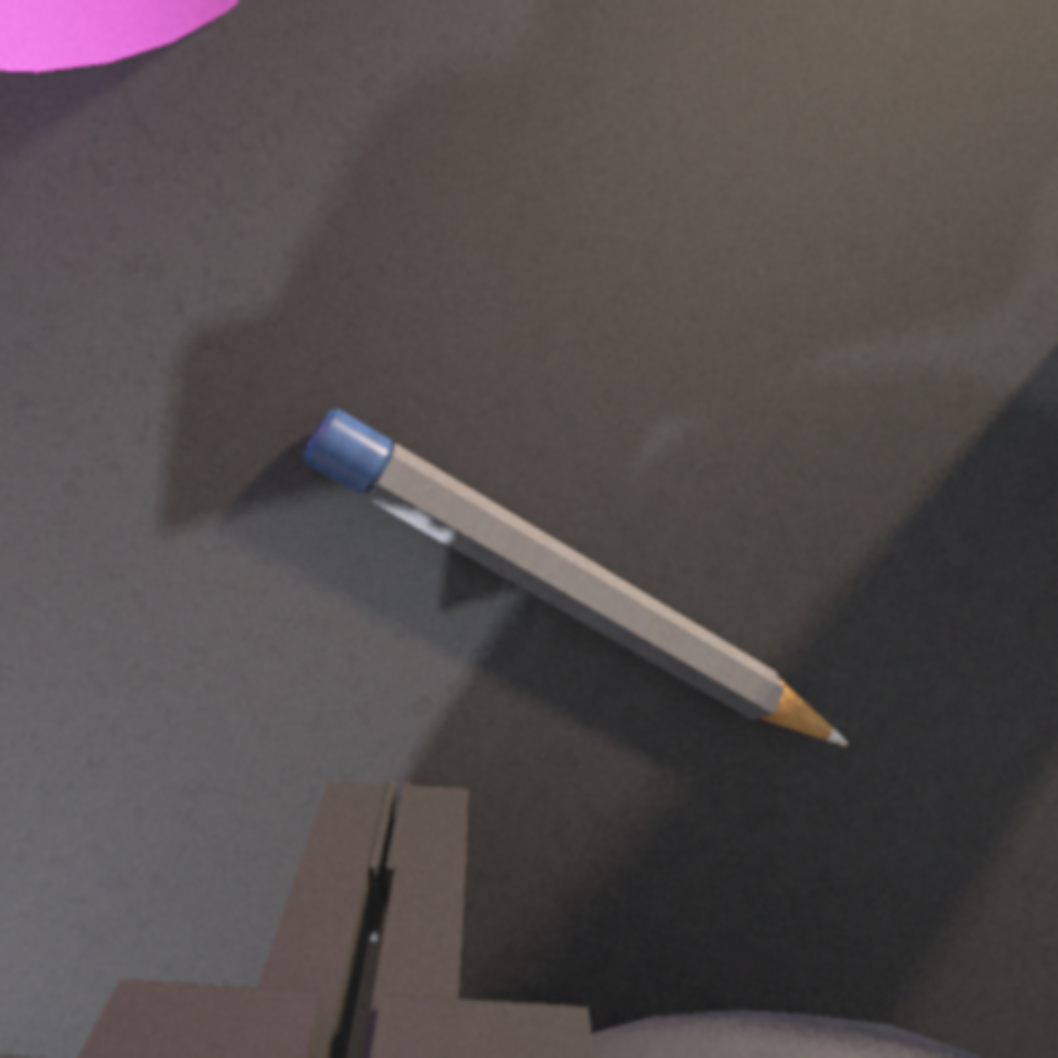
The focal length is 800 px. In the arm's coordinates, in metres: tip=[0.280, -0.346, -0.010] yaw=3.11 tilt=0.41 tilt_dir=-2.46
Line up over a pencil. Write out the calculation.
Pencil: pixel (552, 571)
Where the gripper would land: (363, 751)
Gap right in the picture ≈ 0.027 m
Gap up in the picture ≈ 0.030 m
Picture right, in the arm's axes = (cos(yaw), sin(yaw)) = (cos(3.11), sin(3.11)) = (-1.000, 0.032)
Picture up, in the arm's axes = (-sin(yaw), cos(yaw)) = (-0.032, -1.000)
Move = gap right · picture right + gap up · picture up = 0.027 · (-1.000, 0.032) + 0.030 · (-0.032, -1.000) = (-0.028, -0.029) m
New position = tip + move = (0.280, -0.346) + (-0.028, -0.029) = (0.252, -0.375) m
Length of the move = √((-0.028)² + (-0.029)²) = 0.040 m
Lined up already (within 0.02 m)? 0.040 ≥ 0.02, so no
